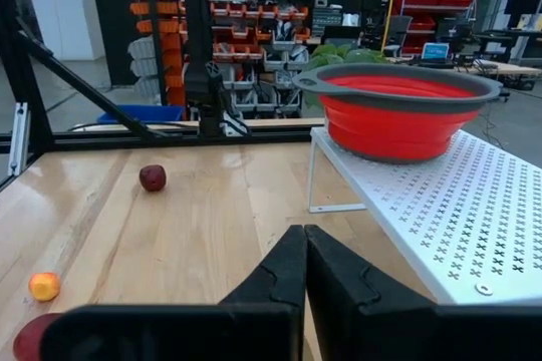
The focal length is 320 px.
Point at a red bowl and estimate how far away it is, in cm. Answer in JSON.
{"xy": [399, 106], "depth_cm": 29.3}
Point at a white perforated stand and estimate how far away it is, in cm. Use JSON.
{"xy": [484, 220], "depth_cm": 26.2}
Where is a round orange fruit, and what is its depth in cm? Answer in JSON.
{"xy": [44, 286], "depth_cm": 34.0}
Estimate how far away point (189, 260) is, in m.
0.411
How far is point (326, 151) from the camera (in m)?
0.394
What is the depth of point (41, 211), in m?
0.500
